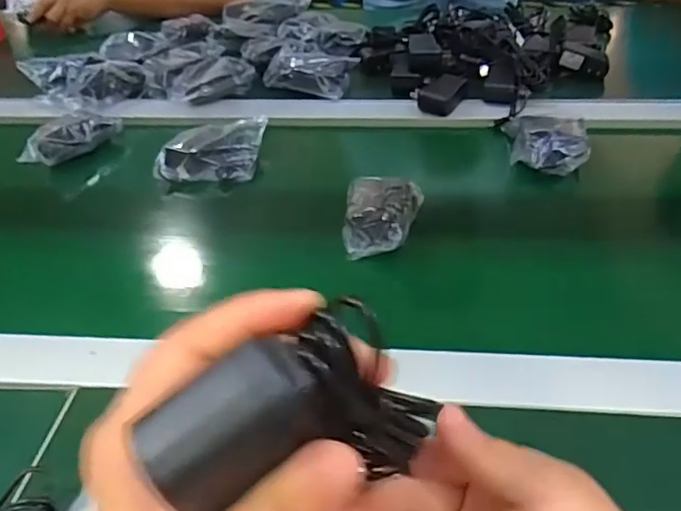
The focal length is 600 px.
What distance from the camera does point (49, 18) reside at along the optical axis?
108.9 cm

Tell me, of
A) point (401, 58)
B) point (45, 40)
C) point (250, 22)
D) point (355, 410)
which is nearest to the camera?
point (355, 410)

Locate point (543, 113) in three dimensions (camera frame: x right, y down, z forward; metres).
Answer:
(0.263, -0.183, 0.766)

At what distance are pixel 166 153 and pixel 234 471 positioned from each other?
626 mm

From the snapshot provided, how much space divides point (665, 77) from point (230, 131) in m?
0.839

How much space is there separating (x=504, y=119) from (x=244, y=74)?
37.6cm

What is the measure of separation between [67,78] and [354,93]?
409 millimetres

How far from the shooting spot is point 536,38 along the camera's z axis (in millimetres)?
917

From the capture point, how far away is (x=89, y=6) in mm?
1099

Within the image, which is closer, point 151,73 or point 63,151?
point 63,151

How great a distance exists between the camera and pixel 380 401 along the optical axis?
18.3 cm

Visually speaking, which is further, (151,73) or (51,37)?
(51,37)

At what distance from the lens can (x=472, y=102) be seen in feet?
2.688

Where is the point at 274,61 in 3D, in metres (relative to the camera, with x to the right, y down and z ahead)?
(-0.097, -0.286, 0.893)

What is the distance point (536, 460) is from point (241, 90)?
0.764m

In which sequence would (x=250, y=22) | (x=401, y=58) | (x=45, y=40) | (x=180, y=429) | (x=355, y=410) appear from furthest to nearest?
(x=45, y=40), (x=250, y=22), (x=401, y=58), (x=355, y=410), (x=180, y=429)

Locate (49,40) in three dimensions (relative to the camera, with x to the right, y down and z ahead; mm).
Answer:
(-561, -414, 1185)

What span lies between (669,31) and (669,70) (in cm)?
7.5

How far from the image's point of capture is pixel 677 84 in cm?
107.6

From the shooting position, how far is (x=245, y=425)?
5.84 inches

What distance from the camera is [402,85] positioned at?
0.860m

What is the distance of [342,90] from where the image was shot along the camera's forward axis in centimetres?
86.4

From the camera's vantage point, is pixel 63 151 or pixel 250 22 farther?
pixel 250 22
